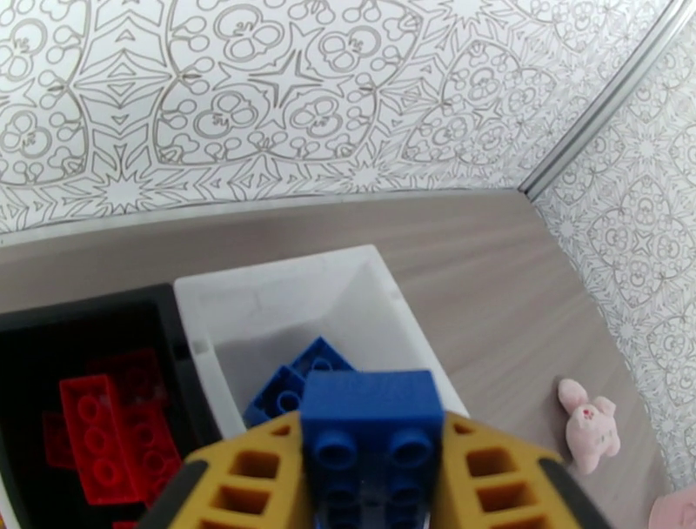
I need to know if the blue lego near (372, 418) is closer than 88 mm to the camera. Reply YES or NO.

YES.

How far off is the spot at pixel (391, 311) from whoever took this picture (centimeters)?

~20.3 cm.

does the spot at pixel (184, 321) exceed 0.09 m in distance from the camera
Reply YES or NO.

YES.

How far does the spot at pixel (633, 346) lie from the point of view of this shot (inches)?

~18.0 in.

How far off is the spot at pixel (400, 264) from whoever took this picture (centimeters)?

~33.5 cm.

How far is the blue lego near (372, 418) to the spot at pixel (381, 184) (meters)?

~0.358 m.

